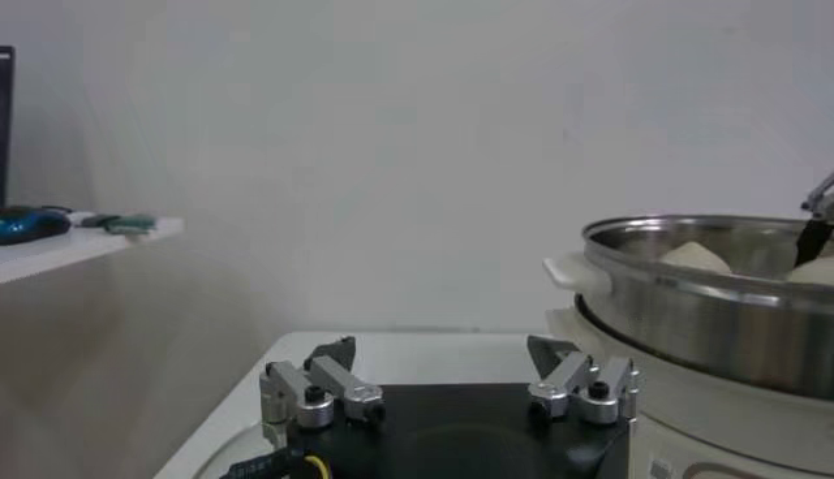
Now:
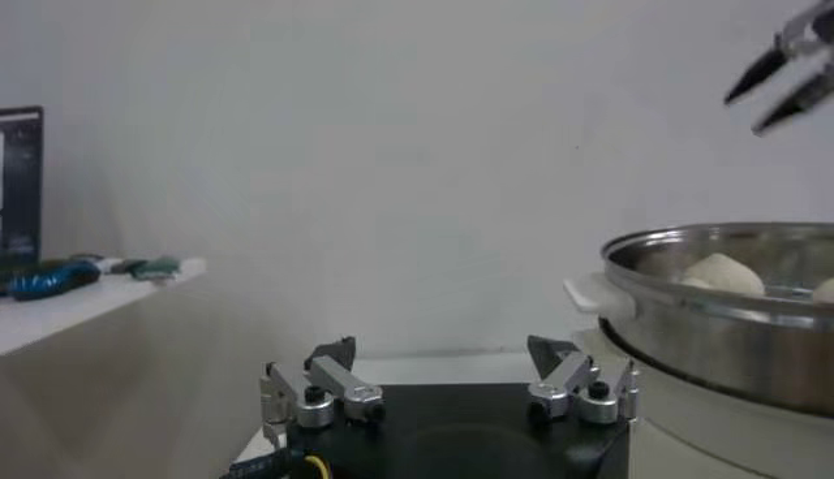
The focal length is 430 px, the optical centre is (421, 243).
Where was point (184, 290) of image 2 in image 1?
[158, 248]
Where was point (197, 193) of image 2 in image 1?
[177, 152]
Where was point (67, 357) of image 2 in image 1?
[30, 313]
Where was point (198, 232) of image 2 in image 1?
[177, 192]
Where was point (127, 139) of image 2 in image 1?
[105, 90]
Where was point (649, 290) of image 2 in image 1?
[627, 268]
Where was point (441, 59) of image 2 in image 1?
[437, 33]
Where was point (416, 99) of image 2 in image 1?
[409, 72]
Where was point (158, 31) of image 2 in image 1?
out of view
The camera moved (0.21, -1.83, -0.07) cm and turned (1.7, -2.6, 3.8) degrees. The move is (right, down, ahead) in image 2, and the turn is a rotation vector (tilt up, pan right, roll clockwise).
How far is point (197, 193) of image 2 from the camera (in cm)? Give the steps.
Match in image 1: (177, 152)
Lens distortion: small
With the camera's turn undone = (177, 152) rotated by (-1.7, 2.6, -3.8) degrees = (198, 182)
Parallax in y = 182 - 193 = -11 px
Pixels from centre = 182 - 243 = -61 px
Depth = (focal length * move down - pixels from centre * move ahead) / parallax = (430 * (-1.83) - (-61) * (-0.07)) / (-11) = (-786.9 - 4.27) / (-11) = -791.17 / (-11) = 71.9 cm
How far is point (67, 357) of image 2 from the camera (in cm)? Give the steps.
Match in image 1: (30, 313)
Lens distortion: small
With the camera's turn undone = (30, 313) rotated by (-1.7, 2.6, -3.8) degrees = (68, 348)
Parallax in y = 348 - 357 = -9 px, too small to triangulate
Depth ~ 80.2 cm
